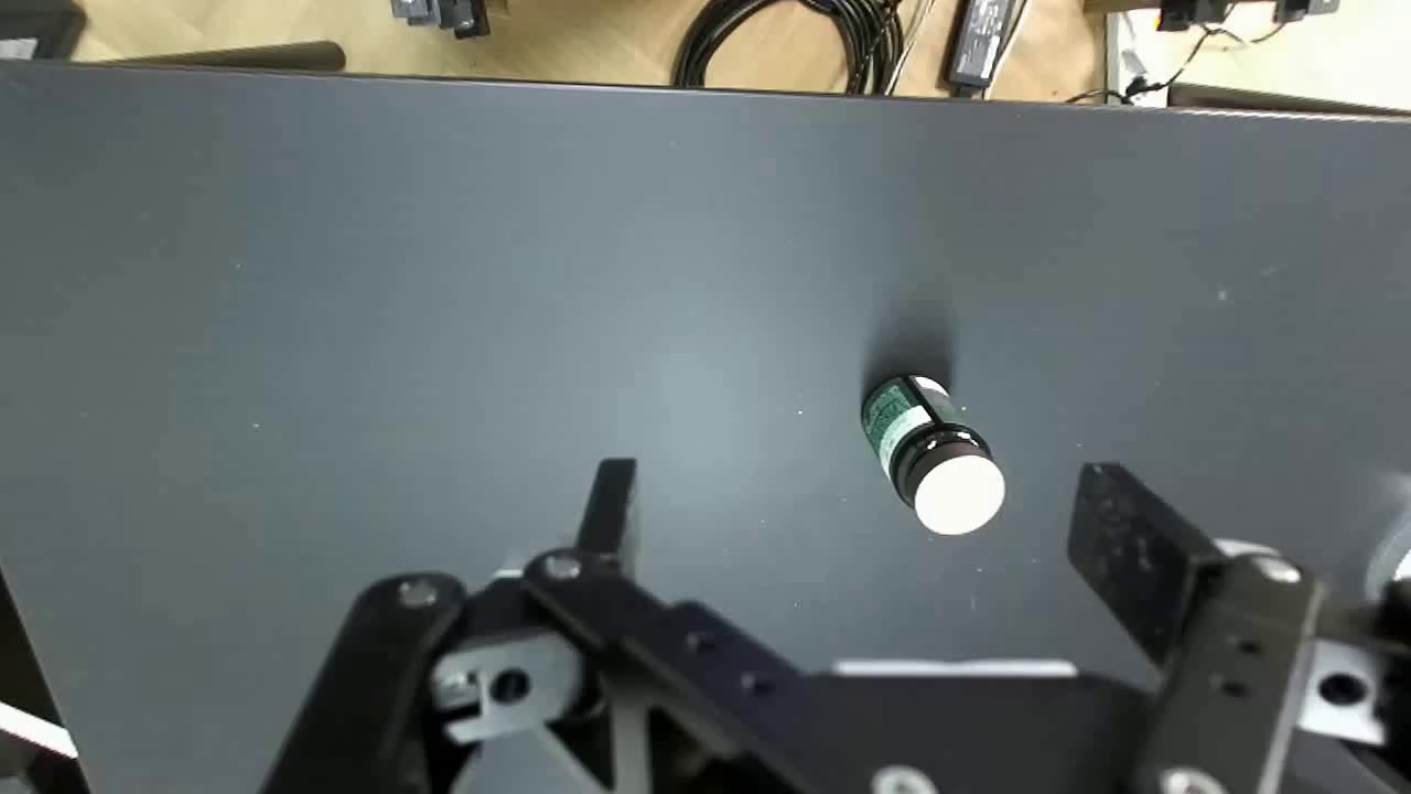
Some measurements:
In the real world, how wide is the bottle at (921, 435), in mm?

59 millimetres

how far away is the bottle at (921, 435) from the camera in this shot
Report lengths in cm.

50.9 centimetres

